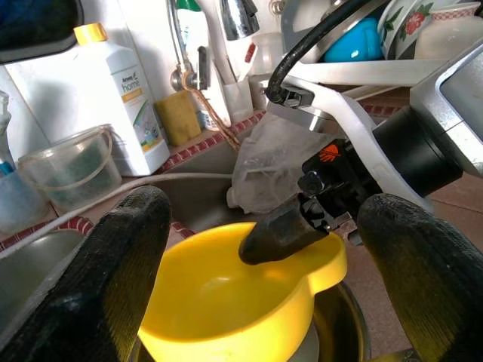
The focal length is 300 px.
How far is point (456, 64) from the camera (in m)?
0.13
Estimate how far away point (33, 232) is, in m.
0.41
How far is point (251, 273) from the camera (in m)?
0.23
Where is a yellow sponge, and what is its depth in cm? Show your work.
Position in the image: (175, 109)
Endpoints: (170, 95), (187, 139)
Span in pixels = sqrt((187 - 170)**2 + (139 - 95)**2) = 47 px
Real span ~ 8.9 cm
Distance = focal length * real span / span in pixels = 300 * 8.9 / 47 = 56.8 cm
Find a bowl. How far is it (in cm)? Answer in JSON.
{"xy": [219, 308], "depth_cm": 21.3}
